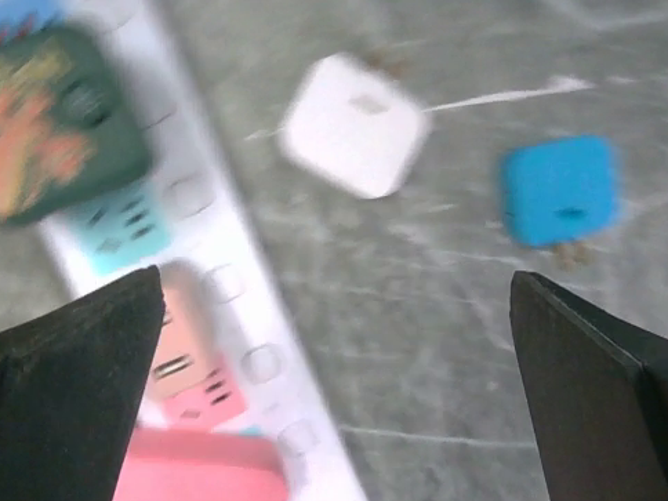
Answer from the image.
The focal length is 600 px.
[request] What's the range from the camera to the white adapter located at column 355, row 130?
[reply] 295 millimeters.
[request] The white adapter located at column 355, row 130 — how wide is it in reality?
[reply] 66 millimeters.
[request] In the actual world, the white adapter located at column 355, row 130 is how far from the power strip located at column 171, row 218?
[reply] 97 millimeters.
